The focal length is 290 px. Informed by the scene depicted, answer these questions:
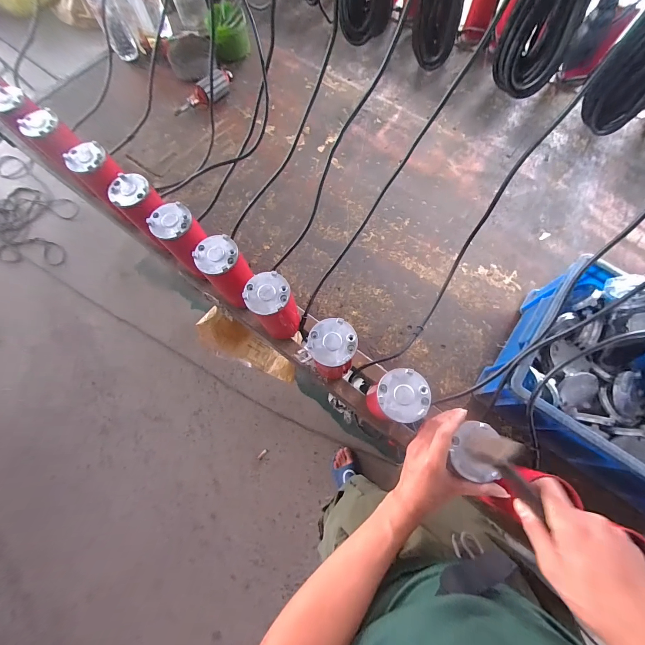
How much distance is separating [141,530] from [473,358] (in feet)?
4.902

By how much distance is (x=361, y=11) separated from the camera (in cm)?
44.1

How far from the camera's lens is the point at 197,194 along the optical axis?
777mm

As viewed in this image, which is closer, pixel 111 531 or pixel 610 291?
pixel 610 291

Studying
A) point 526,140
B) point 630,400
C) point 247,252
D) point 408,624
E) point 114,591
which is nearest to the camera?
point 408,624

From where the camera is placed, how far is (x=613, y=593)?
0.816 feet

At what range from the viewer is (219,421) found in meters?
1.357

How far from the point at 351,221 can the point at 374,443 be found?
981mm

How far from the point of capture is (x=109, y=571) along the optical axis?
1191 mm

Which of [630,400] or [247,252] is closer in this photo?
[630,400]

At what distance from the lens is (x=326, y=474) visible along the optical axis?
4.240ft

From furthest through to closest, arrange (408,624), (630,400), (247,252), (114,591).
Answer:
(114,591), (247,252), (630,400), (408,624)

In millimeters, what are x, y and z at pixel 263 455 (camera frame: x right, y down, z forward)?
(-260, 588, 1283)

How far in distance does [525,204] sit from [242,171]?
0.738 meters

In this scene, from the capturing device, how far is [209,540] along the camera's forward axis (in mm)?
1211

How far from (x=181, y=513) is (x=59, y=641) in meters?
0.584

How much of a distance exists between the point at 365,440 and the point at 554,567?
1.063 m

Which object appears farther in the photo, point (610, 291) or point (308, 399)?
point (308, 399)

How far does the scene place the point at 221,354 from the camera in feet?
4.114

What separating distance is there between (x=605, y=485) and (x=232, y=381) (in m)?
1.314

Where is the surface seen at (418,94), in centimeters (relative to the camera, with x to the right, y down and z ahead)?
(28.7, -68.3, 87.1)

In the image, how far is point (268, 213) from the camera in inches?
28.96

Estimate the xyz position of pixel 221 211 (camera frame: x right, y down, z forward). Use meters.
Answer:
(-0.257, -0.285, 0.744)
